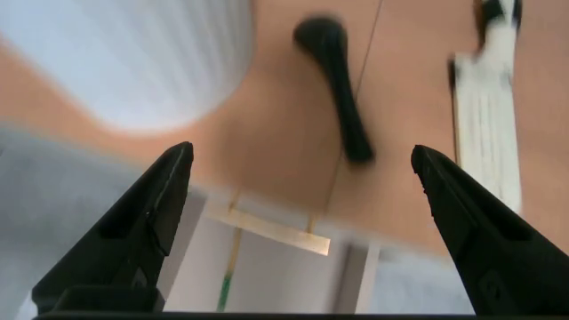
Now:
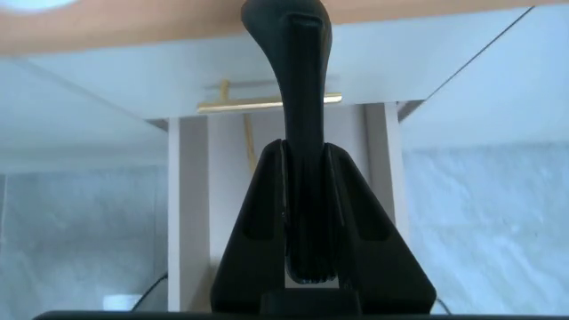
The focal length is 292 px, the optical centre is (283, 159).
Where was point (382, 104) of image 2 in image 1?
[368, 249]
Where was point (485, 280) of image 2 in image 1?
out of view
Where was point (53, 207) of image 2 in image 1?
[33, 197]
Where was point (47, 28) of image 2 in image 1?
[112, 147]
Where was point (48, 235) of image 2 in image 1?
[14, 222]
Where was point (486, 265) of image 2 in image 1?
out of view
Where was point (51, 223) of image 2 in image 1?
[22, 212]
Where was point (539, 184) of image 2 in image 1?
out of view
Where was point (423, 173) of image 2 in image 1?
[392, 301]
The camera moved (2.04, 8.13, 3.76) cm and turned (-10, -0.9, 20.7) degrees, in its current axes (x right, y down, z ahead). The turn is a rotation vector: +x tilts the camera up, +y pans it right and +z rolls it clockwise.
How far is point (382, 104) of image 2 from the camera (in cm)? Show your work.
Match in image 1: (368, 249)
Lens distortion: small
With the camera's turn undone = (368, 249) rotated by (10, 0.9, -20.7) degrees = (387, 162)
Disparity in y = 162 - 104 = 58 px
Pixels from centre = 162 - 159 = 3 px
Depth = (focal length × move down - pixels from centre × move ahead) / disparity = (292 × 8.13 - 3 × 3.76) / 58 = (2373.96 - 11.28) / 58 = 2362.68 / 58 = 40.7 cm
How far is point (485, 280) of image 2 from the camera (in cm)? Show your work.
Match in image 1: out of view, so can't triangulate
Depth by eye ≈ 78.9 cm
